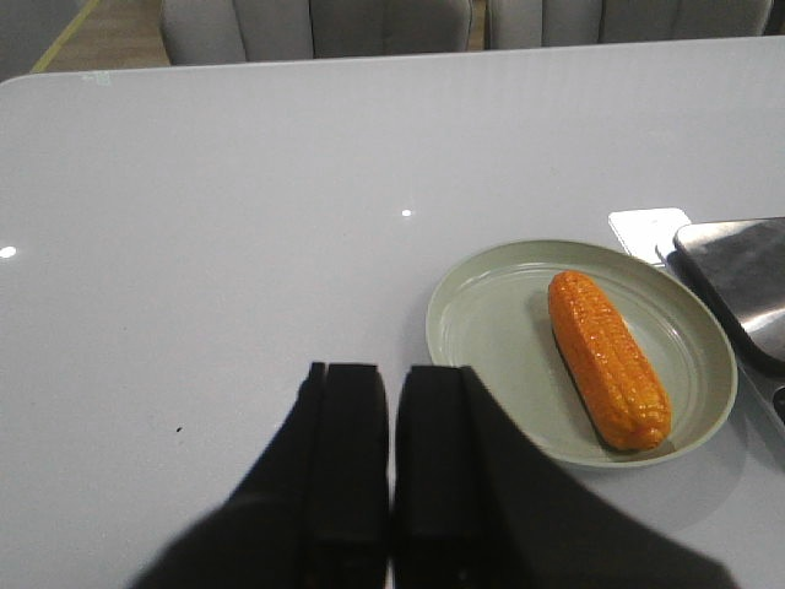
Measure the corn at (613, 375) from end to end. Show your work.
Actual span ≈ 13.0 cm
Opposite edges: (562, 272), (650, 448)
Apparent span = √((650 - 562)² + (448 - 272)²) = 197 px
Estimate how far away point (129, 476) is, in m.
0.36
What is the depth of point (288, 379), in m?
0.41
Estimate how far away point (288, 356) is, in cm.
42.7
